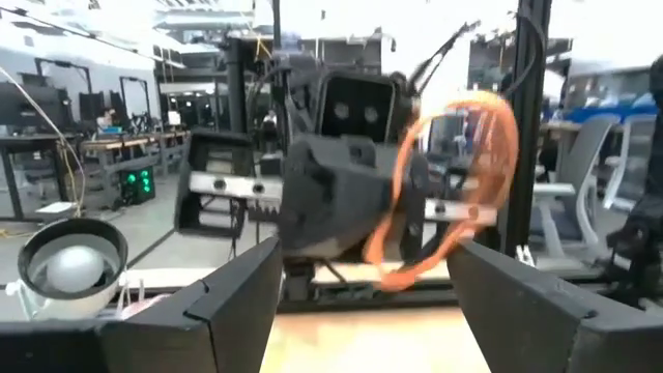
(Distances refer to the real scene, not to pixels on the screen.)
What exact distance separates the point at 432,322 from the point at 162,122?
17.958 feet

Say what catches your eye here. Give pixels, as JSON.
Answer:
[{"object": "orange rubber band", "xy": [445, 187]}]

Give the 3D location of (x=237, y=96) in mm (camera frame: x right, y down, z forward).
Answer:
(-284, -273, 984)

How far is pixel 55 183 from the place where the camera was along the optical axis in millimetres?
3861

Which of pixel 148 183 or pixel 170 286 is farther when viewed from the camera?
pixel 148 183

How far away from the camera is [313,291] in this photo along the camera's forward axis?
1.903 feet

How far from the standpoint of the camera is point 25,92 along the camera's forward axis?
3.514m

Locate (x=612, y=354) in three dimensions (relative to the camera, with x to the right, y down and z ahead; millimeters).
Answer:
(42, 25, 50)

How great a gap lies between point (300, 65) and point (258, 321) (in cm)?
36.6

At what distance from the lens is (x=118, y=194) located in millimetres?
4243

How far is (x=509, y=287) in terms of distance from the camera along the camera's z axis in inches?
2.91

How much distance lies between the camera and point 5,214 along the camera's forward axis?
3662mm

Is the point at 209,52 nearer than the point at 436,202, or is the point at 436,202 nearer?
the point at 436,202

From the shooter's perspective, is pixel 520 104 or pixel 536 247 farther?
pixel 536 247

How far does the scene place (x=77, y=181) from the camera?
3894 millimetres

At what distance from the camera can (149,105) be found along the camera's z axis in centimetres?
502.0

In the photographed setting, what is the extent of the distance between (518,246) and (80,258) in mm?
636

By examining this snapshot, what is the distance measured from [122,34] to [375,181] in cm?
594.4
